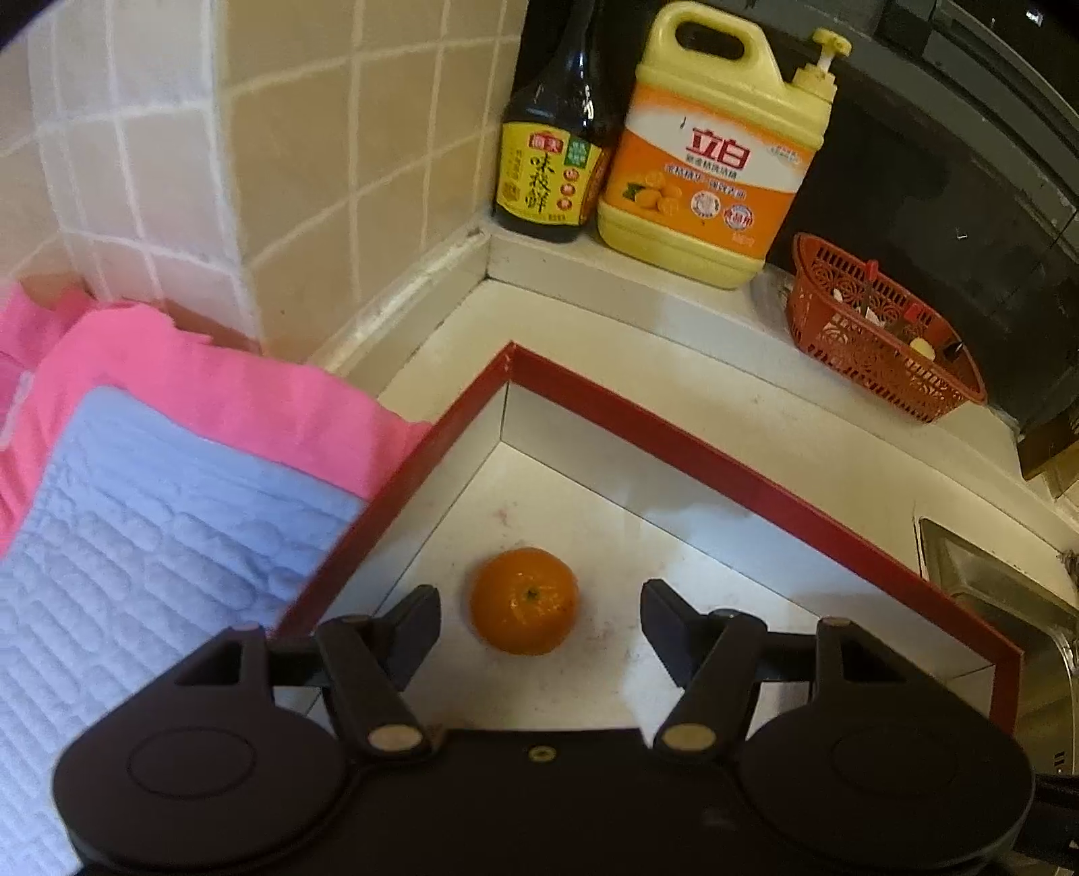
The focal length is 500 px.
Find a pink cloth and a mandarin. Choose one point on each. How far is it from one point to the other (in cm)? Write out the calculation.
Pink cloth: pixel (223, 405), depth ≈ 18.1 cm
Mandarin: pixel (525, 600), depth ≈ 17.5 cm
Gap across the image ≈ 14.8 cm
Depth gap = 18.1 − 17.5 = 0.6 cm
Straight-line distance = √(gap across the image² + depth gap²) = √(14.8² + 0.6²) = 14.8 cm
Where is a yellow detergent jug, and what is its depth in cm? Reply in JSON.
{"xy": [715, 155], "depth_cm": 29.0}
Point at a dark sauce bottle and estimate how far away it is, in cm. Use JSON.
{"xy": [550, 135], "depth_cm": 30.1}
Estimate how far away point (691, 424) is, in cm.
34.8
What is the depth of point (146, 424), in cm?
18.1
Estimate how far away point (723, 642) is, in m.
0.089
